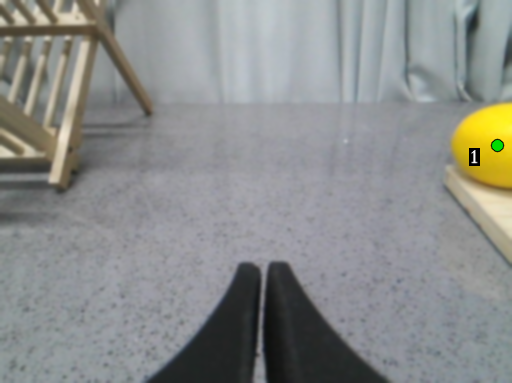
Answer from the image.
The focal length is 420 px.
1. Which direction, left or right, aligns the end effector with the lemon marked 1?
Right.
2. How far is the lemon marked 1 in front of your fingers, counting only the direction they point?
Approx. 7.7 inches.
